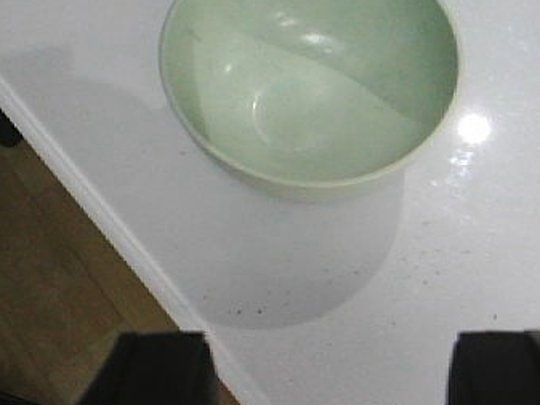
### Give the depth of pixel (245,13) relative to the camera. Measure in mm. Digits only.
377

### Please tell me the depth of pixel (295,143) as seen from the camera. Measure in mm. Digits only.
379

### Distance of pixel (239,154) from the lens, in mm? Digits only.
362

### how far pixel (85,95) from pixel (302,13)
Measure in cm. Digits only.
11.6

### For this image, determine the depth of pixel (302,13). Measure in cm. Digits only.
38.8

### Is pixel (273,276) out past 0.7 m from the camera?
no

